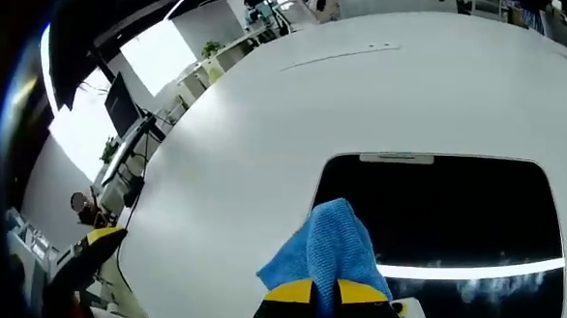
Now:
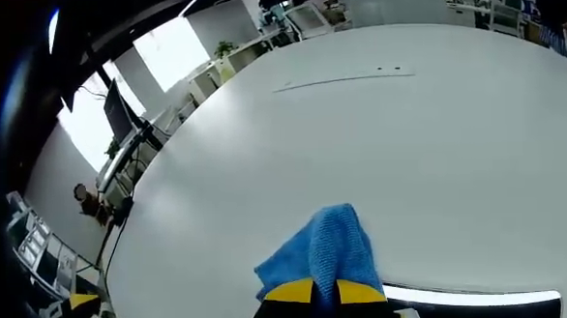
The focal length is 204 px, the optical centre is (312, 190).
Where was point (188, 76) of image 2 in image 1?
[176, 79]
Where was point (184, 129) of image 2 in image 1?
[190, 113]
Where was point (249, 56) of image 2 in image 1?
[236, 54]
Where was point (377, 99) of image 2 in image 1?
[372, 64]
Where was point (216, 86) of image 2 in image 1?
[204, 86]
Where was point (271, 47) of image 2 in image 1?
[258, 44]
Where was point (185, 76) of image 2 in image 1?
[173, 79]
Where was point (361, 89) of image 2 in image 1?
[357, 60]
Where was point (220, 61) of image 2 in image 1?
[207, 61]
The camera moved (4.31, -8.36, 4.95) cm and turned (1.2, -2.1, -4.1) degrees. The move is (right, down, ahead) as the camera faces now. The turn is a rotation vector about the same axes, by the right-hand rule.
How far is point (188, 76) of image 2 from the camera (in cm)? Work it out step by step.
Match in image 1: (176, 79)
Lens distortion: too large to triangulate
Estimated depth ≈ 330.4 cm
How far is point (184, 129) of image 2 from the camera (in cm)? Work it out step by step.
Match in image 1: (190, 113)
Lens distortion: too large to triangulate
Estimated depth ≈ 58.2 cm
